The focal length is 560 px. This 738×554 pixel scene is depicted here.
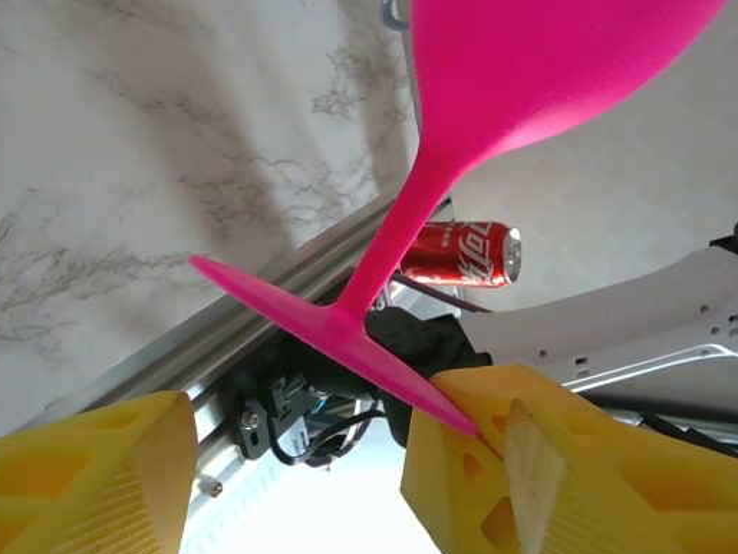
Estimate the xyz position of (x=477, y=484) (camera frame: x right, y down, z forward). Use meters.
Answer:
(0.024, 0.045, 0.127)

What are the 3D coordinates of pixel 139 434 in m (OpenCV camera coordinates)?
(-0.031, 0.021, 0.075)

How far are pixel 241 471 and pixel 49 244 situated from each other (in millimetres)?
217

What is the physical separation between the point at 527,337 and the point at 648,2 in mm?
277

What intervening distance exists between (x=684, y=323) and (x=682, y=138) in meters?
0.267

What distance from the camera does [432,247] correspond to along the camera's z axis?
0.559 m

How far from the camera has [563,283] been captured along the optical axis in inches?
26.83

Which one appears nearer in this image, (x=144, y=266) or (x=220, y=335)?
(x=144, y=266)

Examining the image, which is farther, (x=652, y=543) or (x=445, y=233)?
(x=445, y=233)

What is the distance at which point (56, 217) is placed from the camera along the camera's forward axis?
282mm

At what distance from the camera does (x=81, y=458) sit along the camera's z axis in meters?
0.070

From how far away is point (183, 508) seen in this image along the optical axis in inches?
3.58

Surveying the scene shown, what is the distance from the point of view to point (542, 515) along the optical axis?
0.081 m

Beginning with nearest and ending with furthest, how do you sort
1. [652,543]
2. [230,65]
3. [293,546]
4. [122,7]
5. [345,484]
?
[652,543]
[122,7]
[230,65]
[293,546]
[345,484]

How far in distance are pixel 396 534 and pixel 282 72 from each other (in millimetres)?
485

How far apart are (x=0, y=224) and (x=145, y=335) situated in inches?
4.06

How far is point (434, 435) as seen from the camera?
13.1 cm

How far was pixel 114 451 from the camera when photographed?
0.071m

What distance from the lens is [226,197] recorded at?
0.381 meters

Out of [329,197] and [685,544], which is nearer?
[685,544]

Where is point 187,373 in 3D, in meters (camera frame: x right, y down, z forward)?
(-0.120, 0.064, 0.369)

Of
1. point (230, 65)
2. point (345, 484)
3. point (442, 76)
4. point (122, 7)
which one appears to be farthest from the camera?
point (345, 484)

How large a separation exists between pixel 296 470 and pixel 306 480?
0.063 ft
